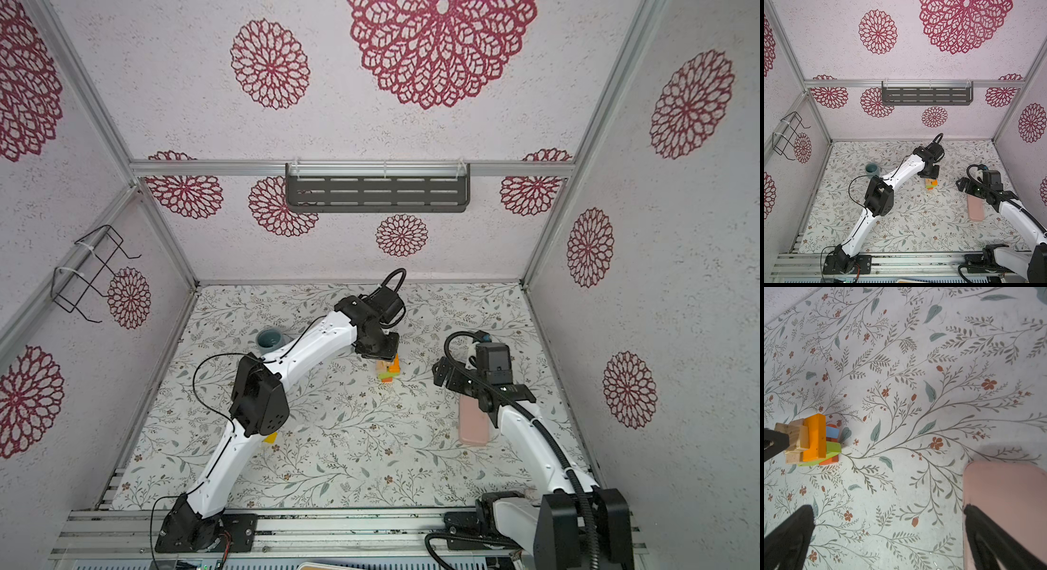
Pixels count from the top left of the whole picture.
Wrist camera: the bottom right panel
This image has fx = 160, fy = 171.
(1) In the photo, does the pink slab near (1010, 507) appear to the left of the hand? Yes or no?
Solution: no
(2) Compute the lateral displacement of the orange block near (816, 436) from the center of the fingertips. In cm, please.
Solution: 9.6 cm left
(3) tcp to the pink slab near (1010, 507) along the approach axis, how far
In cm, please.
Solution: 2.9 cm
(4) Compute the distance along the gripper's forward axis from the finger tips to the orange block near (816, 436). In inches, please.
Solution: 4.8 in
